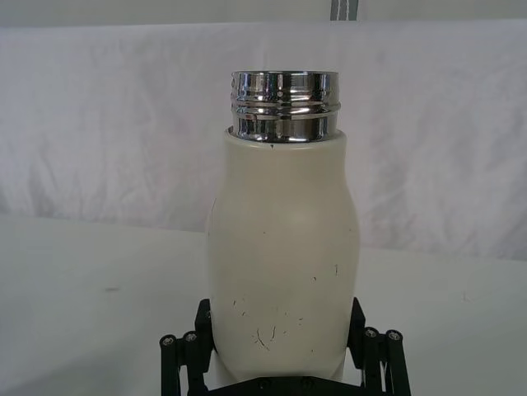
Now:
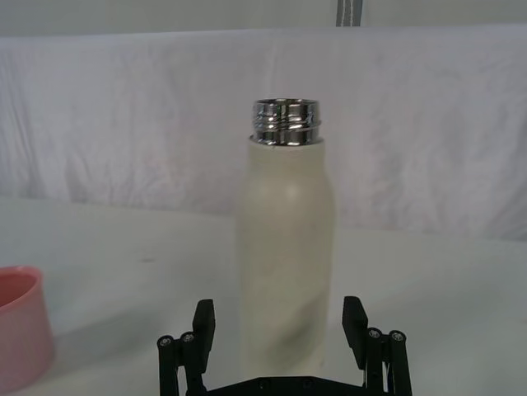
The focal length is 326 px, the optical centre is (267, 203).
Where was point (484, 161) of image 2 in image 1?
[496, 173]
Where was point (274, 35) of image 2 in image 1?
[262, 29]
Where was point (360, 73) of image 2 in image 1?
[359, 73]
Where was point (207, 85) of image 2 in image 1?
[186, 85]
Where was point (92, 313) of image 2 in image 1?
[32, 365]
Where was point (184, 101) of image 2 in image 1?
[162, 104]
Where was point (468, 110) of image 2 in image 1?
[479, 117]
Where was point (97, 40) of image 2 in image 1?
[62, 33]
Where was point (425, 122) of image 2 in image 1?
[431, 129]
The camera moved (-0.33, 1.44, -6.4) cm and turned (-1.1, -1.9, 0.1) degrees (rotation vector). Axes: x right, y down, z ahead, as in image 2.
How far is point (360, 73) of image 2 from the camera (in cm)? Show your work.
Same point in image 1: (359, 73)
Lens distortion: small
Without the rotation = (359, 73) rotated by (1.1, 1.9, -0.1) degrees = (371, 64)
Shift in x = 371 - 360 = 11 px
Pixels from centre = 371 - 267 = 104 px
Depth = (focal length * move right - pixels from centre * move ahead) / shift = (326 * (-0.33) - 104 * (-6.4)) / 11 = (-107.58 - (-665.6)) / 11 = 558.02 / 11 = 50.7 cm
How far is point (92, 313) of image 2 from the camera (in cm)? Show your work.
Same point in image 1: (32, 365)
Lens distortion: small
Without the rotation = (32, 365) rotated by (1.1, 1.9, -0.1) degrees = (50, 354)
Shift in x = 50 - 92 = -42 px
Pixels from centre = 50 - 267 = -217 px
Depth = (focal length * move right - pixels from centre * move ahead) / shift = (326 * (-0.33) - (-217) * (-6.4)) / (-42) = (-107.58 - 1388.8) / (-42) = -1496.38 / (-42) = 35.6 cm
